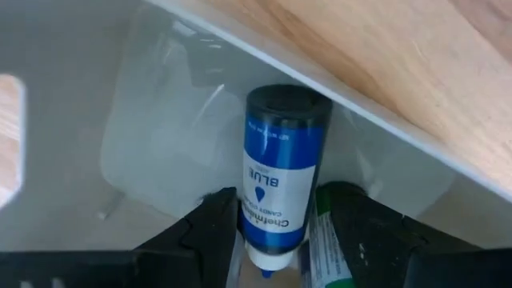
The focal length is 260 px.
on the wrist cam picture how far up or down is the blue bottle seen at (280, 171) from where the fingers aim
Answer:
Up 1.7 centimetres
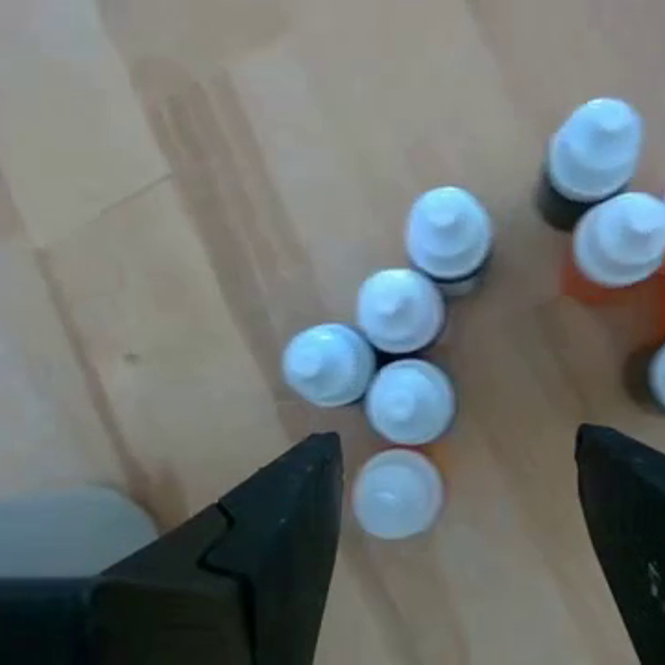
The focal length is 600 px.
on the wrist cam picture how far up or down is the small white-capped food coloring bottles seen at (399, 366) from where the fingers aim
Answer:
Up 1.1 centimetres
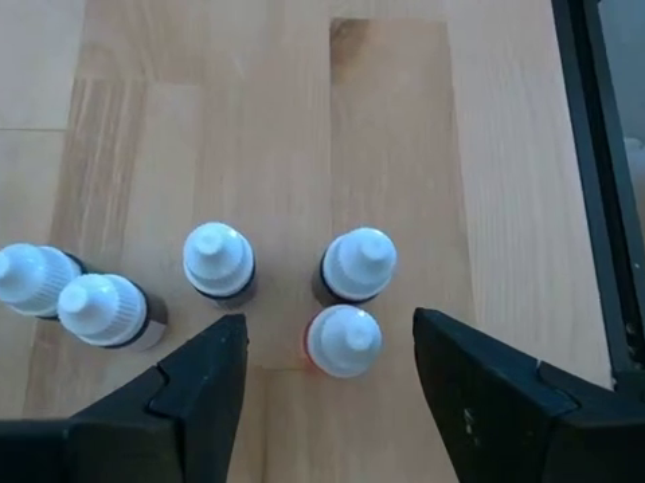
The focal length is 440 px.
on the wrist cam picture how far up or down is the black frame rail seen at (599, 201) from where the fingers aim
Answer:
Up 1.8 centimetres
